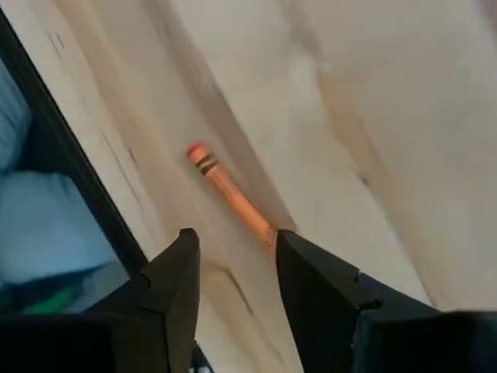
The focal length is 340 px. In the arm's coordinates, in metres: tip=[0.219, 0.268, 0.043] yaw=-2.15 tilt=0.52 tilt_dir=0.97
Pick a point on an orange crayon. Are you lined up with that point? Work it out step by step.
Orange crayon: pixel (230, 189)
Going straight down, the gripper lands at: (290, 195)
Gap right in the picture: about -0.027 m
Gap up in the picture: about 0.001 m
Picture right, in the arm's axes = (cos(yaw), sin(yaw)) = (cos(-2.15), sin(-2.15)) = (-0.547, -0.837)
Picture up, in the arm's axes = (-sin(yaw), cos(yaw)) = (0.837, -0.547)
Move = gap right * picture right + gap up * picture up = -0.027 * (-0.547, -0.837) + 0.001 * (0.837, -0.547) = (0.016, 0.022) m
New position = tip + move = (0.219, 0.268) + (0.016, 0.022) = (0.235, 0.290) m
Distance to move = sqrt(0.016^2 + 0.022^2) = 0.027 m
Lined up (within 0.02 m)? 0.027 >= 0.02, so no
